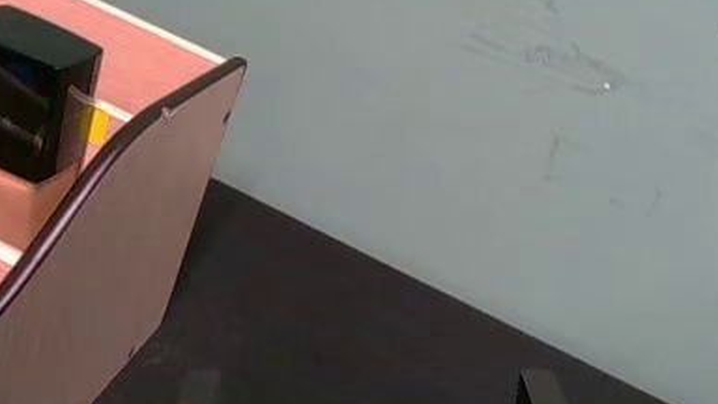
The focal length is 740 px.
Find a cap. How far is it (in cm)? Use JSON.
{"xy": [17, 86], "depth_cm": 21.2}
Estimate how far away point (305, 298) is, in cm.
40.2
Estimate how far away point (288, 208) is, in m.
0.51
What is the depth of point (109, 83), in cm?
29.6
